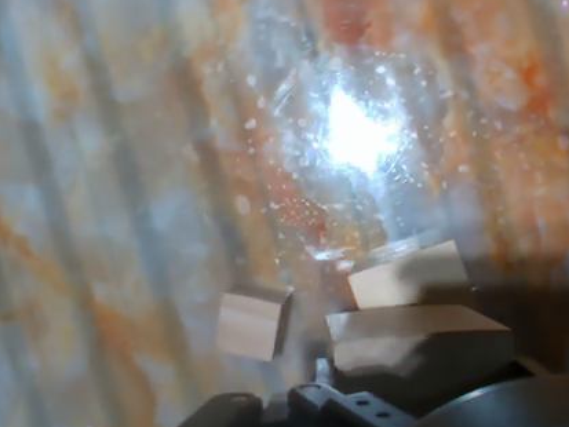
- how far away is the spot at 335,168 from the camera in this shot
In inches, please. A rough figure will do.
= 13
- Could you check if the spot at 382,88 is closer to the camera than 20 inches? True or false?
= True.
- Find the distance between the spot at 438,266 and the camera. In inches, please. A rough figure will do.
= 11
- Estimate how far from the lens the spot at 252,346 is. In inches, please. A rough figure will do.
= 12
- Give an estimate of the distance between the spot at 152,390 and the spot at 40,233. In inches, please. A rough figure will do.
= 4
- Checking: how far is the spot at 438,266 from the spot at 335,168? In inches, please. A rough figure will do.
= 3
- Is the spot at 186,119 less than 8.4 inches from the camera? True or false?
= False.
